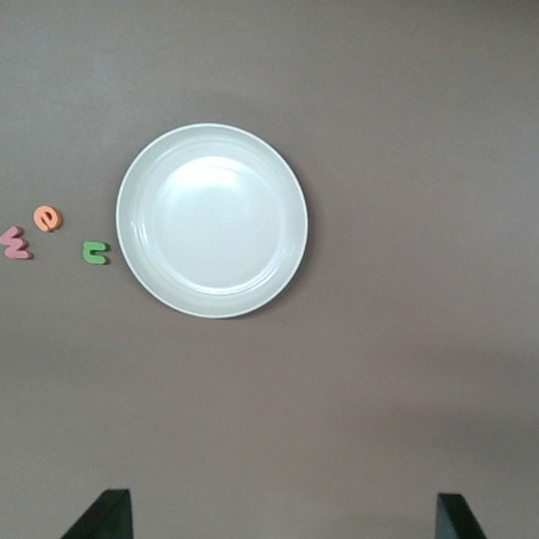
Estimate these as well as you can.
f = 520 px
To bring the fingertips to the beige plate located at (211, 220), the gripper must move 10 cm to the left, 12 cm up and 41 cm forward.
